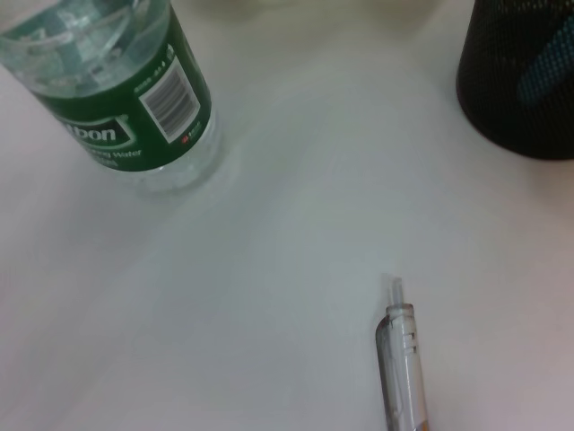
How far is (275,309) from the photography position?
0.22 m

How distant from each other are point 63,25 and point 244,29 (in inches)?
5.58

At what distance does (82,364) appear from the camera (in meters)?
0.22

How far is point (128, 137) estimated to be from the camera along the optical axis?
0.20 metres

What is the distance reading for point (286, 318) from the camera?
22.0cm

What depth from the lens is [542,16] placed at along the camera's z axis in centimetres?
17.7

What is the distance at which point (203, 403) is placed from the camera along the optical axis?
21.1 cm

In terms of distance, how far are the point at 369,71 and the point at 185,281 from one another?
13.2 cm

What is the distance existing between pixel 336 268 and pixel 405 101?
8.8 centimetres

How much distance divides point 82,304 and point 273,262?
8.3cm

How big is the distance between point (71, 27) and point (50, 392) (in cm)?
14.4

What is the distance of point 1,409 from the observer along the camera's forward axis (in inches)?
8.63

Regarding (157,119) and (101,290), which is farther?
(101,290)

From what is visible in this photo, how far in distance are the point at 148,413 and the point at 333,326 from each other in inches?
3.11

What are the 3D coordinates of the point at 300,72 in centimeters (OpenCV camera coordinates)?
(0.3, -7.1, 26.9)

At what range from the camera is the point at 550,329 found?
20.8 cm

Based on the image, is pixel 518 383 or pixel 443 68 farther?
pixel 443 68

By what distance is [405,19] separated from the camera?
274mm

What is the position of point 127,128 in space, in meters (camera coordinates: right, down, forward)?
(-0.059, -0.031, 0.196)

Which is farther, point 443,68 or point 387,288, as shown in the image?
point 443,68

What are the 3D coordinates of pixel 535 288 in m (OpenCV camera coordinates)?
(0.095, 0.028, 0.214)
